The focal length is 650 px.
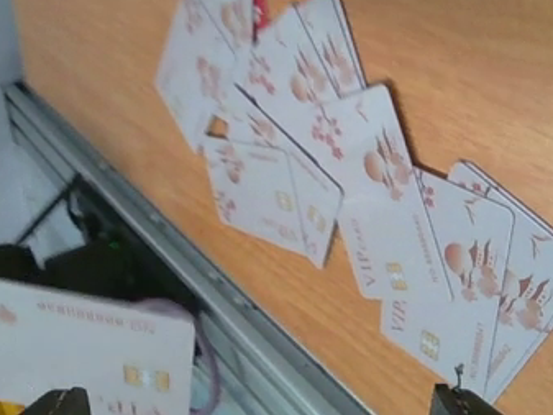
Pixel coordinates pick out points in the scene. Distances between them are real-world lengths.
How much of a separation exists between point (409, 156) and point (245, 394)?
245 millimetres

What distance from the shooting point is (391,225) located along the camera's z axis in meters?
0.257

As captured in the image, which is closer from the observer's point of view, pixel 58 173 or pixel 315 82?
pixel 315 82

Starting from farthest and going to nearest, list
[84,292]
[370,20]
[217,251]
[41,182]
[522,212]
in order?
1. [41,182]
2. [84,292]
3. [217,251]
4. [370,20]
5. [522,212]

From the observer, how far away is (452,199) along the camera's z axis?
0.227m

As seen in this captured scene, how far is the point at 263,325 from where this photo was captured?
1.265ft

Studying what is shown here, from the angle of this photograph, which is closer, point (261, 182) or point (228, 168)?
point (261, 182)

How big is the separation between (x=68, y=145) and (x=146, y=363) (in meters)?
0.455

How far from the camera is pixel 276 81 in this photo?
288 millimetres

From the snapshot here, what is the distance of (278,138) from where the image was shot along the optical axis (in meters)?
0.301

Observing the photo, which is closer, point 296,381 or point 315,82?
point 315,82

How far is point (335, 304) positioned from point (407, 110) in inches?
4.51

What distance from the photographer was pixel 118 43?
42.0 cm

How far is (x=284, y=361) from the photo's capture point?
14.82 inches

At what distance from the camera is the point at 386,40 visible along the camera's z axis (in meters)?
0.229

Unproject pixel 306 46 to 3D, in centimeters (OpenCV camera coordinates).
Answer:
(1.2, -6.6, 26.3)

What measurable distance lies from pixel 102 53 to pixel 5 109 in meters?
0.326

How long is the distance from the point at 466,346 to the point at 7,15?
1.994 ft

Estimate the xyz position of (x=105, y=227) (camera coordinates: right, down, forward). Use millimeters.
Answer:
(-141, 16, 529)

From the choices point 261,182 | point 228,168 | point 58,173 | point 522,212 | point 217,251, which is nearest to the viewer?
point 522,212

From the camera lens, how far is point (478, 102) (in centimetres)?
20.7

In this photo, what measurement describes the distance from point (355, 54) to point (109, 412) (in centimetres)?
15.4

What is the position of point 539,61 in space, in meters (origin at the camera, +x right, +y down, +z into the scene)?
(0.075, -0.042, 0.185)
